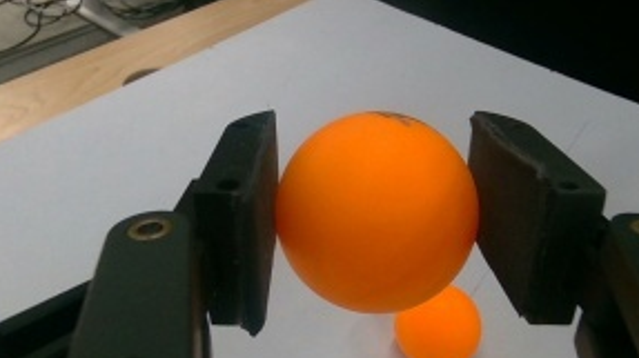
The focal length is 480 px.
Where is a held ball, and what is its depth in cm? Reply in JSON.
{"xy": [377, 212], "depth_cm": 8.6}
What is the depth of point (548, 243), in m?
0.082
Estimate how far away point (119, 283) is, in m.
0.064
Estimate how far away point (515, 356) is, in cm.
24.2
